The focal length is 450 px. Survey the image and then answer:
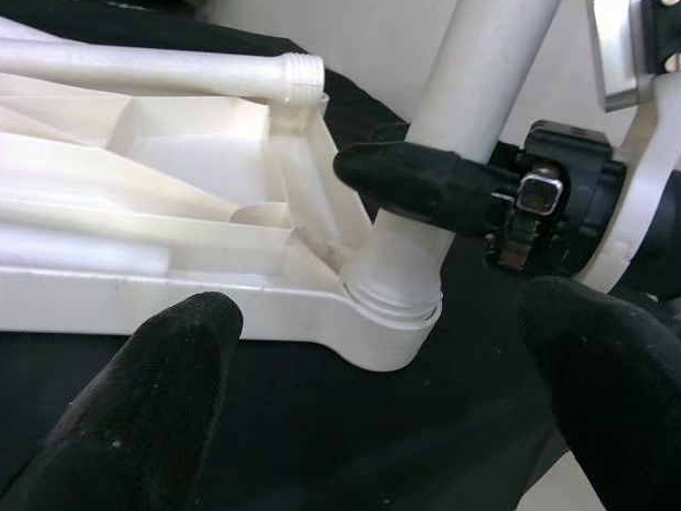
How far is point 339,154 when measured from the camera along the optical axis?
0.17 m

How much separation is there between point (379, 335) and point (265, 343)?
6.2cm

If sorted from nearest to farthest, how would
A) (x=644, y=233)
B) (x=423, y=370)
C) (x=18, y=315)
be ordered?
1. (x=644, y=233)
2. (x=18, y=315)
3. (x=423, y=370)

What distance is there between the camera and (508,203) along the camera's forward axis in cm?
15.5

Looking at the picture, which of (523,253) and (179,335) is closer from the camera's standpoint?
(179,335)

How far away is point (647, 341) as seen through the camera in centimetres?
6.6

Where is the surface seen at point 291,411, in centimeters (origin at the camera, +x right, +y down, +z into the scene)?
(-2.4, 7.7, 21.9)

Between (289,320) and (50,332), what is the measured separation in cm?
10.7

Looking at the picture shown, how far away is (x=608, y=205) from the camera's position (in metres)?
0.14

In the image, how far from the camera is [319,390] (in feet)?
0.76

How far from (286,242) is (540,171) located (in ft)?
0.42

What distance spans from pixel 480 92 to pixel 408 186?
45 mm

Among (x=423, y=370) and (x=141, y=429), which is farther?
(x=423, y=370)

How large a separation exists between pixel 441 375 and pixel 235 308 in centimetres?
19.4

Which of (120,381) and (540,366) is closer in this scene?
(120,381)

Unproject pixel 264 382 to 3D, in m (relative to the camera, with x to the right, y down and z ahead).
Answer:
(-0.038, 0.064, 0.225)

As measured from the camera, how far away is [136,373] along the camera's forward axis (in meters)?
0.07

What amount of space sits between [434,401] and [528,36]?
0.607ft

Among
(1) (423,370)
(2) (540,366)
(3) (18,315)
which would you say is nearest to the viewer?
(2) (540,366)

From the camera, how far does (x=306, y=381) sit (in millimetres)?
233

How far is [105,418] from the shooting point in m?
0.06

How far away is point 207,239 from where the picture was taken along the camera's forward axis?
0.21m

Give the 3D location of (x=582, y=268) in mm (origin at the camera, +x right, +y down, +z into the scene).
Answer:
(84, 4, 152)
